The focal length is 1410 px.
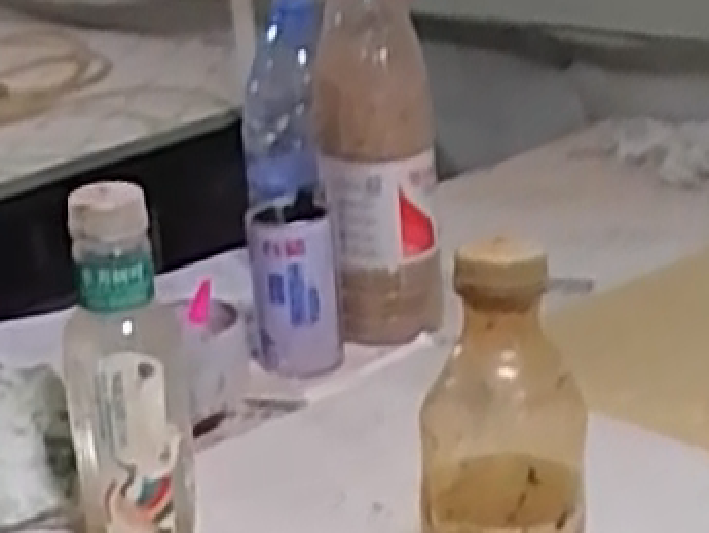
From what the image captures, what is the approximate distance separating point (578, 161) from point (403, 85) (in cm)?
55.0

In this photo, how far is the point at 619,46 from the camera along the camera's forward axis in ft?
5.322

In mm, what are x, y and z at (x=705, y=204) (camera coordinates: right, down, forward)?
(322, -57, 1305)

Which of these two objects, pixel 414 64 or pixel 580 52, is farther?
pixel 580 52

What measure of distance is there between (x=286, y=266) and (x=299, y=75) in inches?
8.84

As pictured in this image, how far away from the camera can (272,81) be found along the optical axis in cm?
116.6

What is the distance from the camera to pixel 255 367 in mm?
1059

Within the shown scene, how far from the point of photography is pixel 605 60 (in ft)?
5.337

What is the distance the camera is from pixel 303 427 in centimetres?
90.6

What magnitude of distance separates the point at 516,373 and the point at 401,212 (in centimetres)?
43.5

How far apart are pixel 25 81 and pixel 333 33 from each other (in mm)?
1047

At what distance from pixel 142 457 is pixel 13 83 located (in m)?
1.296

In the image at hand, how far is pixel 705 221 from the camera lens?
1299 millimetres

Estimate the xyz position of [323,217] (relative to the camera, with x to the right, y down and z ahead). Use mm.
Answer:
(-23, -37, 1044)

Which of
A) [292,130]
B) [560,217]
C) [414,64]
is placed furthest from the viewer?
[560,217]

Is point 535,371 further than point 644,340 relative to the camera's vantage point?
No

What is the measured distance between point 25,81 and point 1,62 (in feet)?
0.140

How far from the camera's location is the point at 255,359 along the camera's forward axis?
106.2 cm

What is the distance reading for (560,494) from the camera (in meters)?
0.609

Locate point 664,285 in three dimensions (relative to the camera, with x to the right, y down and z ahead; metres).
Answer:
(0.248, 0.015, 1.136)

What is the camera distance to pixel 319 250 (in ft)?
3.311

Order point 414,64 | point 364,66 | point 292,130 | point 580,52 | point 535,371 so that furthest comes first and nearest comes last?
1. point 580,52
2. point 292,130
3. point 364,66
4. point 414,64
5. point 535,371

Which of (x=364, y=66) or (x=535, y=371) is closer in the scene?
(x=535, y=371)
